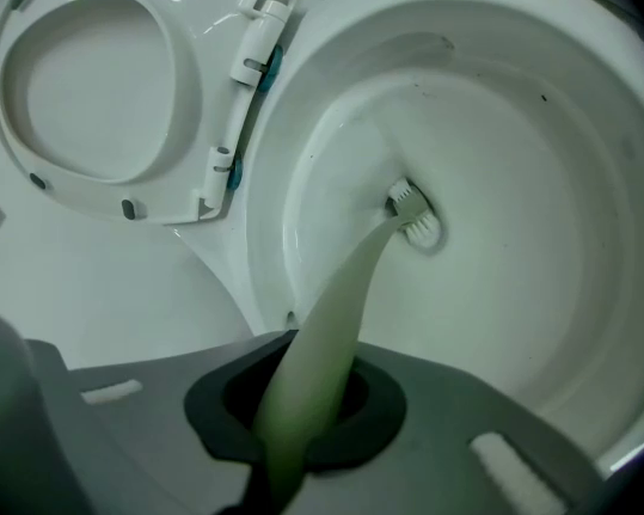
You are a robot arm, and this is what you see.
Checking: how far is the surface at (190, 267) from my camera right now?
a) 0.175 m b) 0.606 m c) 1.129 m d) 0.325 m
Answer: b) 0.606 m
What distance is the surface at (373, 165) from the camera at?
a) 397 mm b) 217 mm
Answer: b) 217 mm
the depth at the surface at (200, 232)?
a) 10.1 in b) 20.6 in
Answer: a) 10.1 in
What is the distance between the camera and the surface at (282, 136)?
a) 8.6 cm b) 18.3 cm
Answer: b) 18.3 cm
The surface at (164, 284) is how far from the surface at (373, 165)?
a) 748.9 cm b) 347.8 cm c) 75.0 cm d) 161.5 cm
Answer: c) 75.0 cm
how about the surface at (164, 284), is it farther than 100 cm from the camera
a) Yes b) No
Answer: b) No
